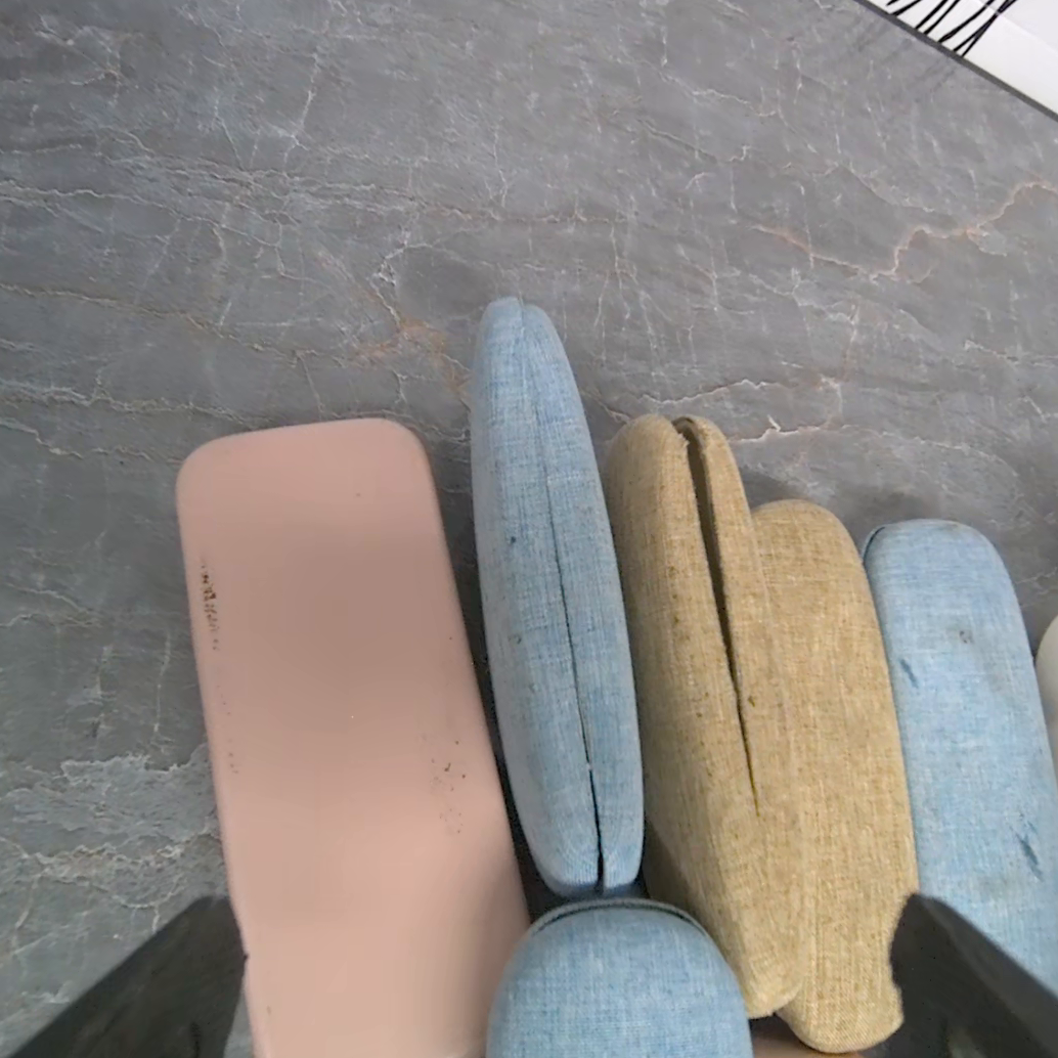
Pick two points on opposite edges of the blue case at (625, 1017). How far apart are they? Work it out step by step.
Real size ≈ 5.7 cm
Opposite edges: (491, 1017), (745, 1017)
Apparent size = 745 - 491 = 254 px
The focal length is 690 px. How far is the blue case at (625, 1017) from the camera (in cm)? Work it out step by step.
Distance from the camera = focal length * real size / apparent size = 690 * 5.7 / 254 = 15.5 cm
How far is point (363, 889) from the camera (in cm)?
17.1
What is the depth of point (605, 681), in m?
0.173
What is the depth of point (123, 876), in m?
0.182
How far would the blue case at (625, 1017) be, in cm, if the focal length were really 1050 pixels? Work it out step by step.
Distance from the camera = focal length * real size / apparent size = 1050 * 5.7 / 254 = 23.6 cm
